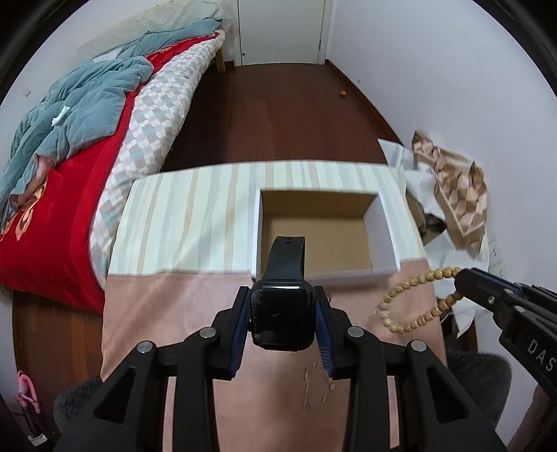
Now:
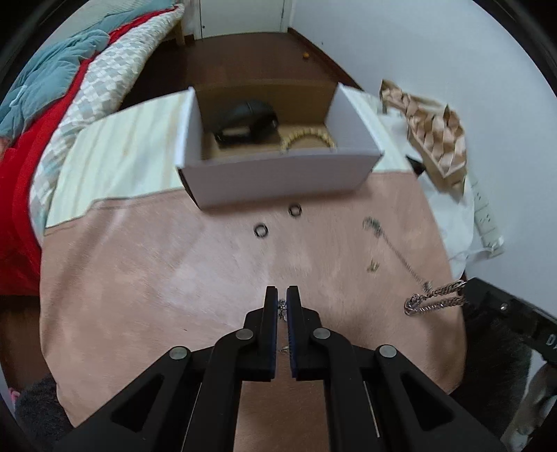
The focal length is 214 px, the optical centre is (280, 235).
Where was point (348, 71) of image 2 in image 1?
[383, 114]
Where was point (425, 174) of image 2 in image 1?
[446, 232]
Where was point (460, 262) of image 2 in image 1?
[468, 315]
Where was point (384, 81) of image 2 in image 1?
[416, 132]
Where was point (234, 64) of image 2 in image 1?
[274, 98]
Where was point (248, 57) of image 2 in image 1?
[287, 91]
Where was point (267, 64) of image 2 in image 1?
[306, 101]
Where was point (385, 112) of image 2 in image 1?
[415, 167]
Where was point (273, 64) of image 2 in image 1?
[311, 101]
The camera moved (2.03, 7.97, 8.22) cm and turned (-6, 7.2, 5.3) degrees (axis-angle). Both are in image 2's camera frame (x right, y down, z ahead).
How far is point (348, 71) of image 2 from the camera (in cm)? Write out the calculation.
In image 1: (383, 114)
Lens distortion: too large to triangulate
Estimated depth ≈ 101.4 cm
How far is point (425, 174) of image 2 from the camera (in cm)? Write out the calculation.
In image 1: (446, 232)
Lens distortion: too large to triangulate
Estimated depth ≈ 58.7 cm
